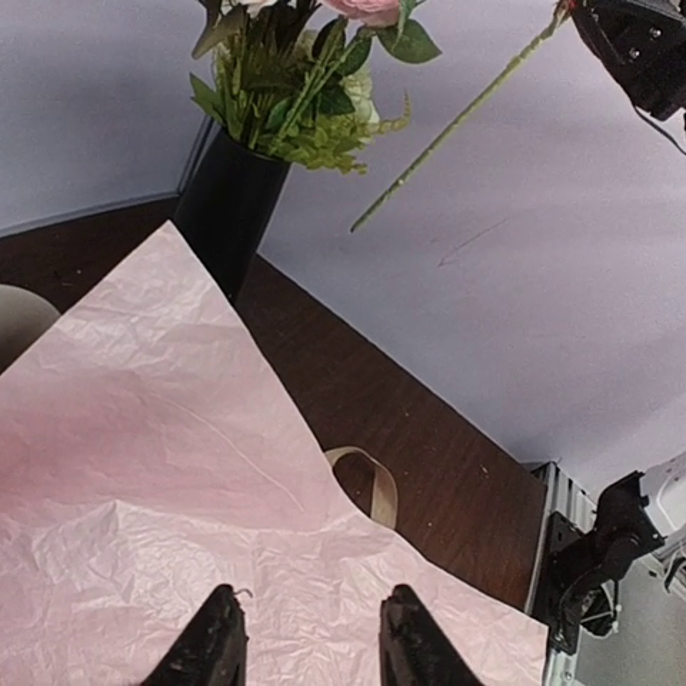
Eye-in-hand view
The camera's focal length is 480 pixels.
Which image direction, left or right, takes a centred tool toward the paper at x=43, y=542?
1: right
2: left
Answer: 2
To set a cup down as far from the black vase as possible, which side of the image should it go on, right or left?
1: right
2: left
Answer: 1
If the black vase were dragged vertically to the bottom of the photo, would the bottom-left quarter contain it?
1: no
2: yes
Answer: 2
